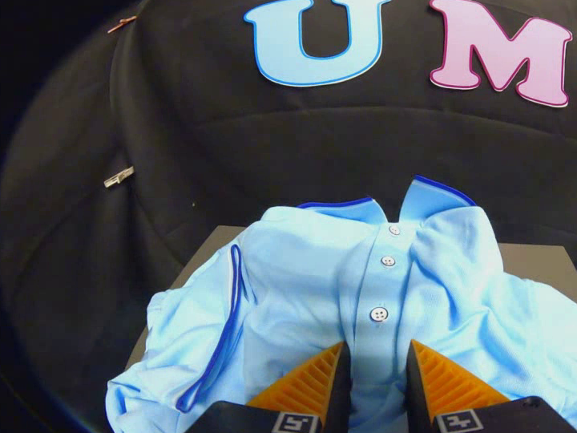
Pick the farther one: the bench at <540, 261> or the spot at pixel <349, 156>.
The spot at pixel <349, 156>.
